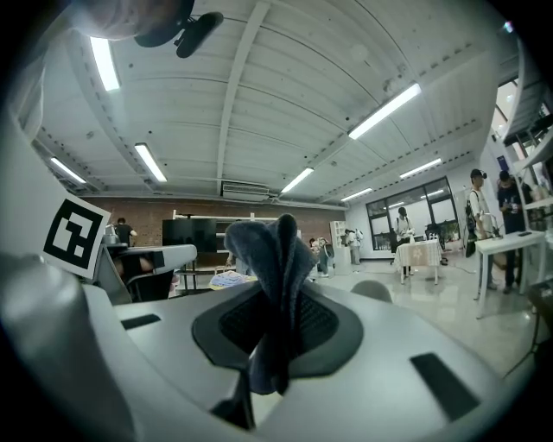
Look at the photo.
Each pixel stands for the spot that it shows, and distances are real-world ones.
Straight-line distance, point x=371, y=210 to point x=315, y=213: 2.56 m.
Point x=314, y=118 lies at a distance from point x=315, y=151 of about 0.84 m.
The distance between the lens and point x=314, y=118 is 1.73 m.
